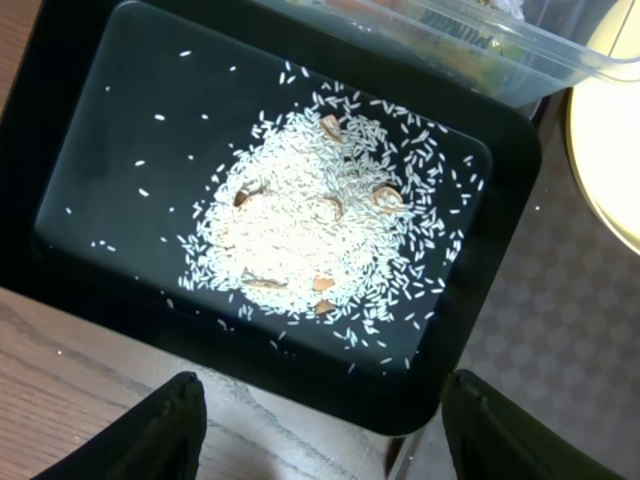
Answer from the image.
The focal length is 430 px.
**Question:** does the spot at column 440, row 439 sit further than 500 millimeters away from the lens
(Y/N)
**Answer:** N.

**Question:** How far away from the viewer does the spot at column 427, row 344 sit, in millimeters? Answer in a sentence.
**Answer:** Relative to the camera, the spot at column 427, row 344 sits at a depth of 266 millimeters.

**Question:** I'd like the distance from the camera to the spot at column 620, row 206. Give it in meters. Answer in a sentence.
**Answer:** From where the picture was taken, the spot at column 620, row 206 is about 0.26 meters away.

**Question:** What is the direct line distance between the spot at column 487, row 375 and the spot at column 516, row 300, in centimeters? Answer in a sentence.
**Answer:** Going straight from the spot at column 487, row 375 to the spot at column 516, row 300 covers 5 centimeters.

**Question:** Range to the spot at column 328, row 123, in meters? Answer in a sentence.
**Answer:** Seen from the camera, the spot at column 328, row 123 lies at a depth of 0.26 meters.

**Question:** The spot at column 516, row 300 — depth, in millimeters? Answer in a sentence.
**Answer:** The camera sees the spot at column 516, row 300 at a depth of 267 millimeters.

